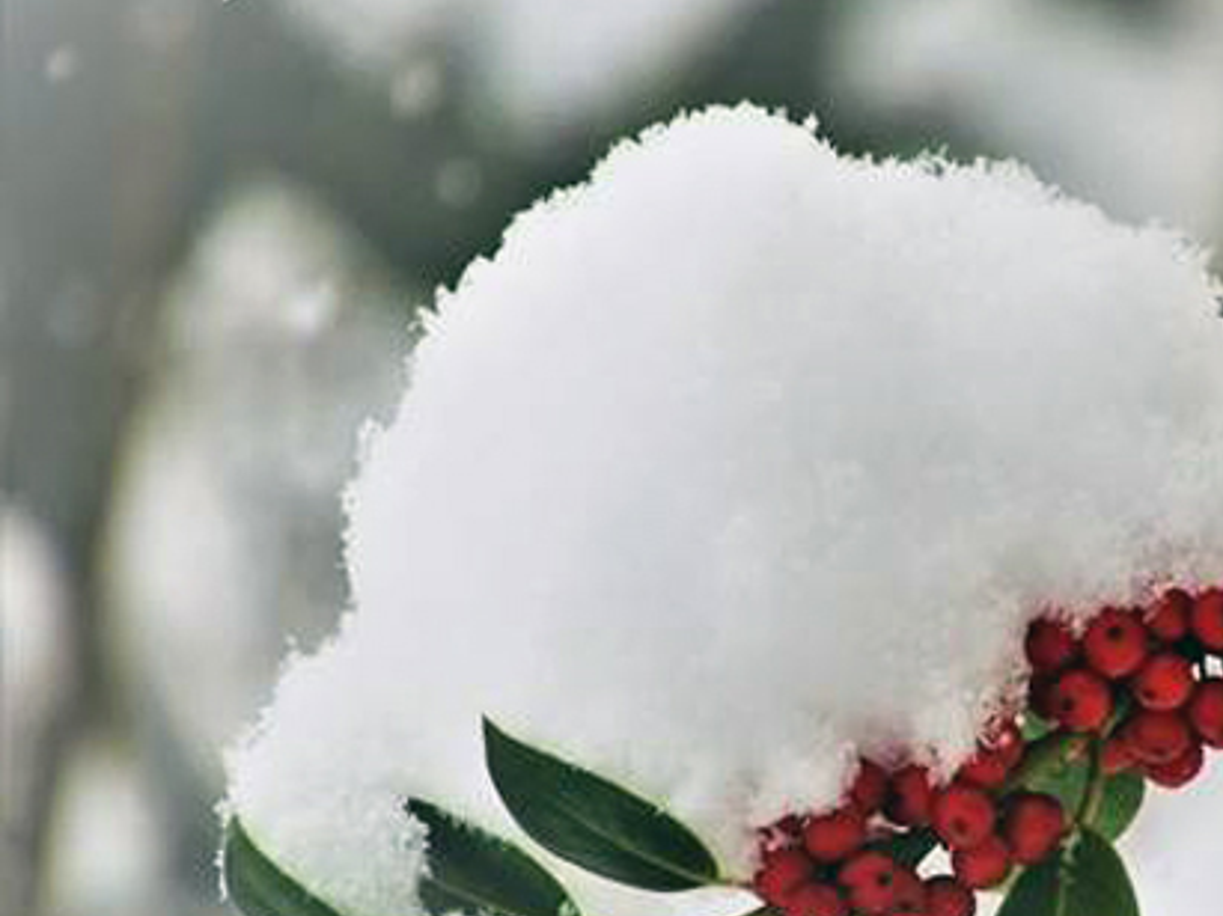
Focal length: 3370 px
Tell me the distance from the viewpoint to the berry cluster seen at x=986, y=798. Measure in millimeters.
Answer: About 428mm
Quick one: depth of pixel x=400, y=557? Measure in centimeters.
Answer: About 47.4cm
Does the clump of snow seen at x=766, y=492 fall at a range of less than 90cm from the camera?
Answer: Yep
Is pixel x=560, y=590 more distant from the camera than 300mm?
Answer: Yep
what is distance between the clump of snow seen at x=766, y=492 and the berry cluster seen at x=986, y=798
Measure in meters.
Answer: About 0.052m
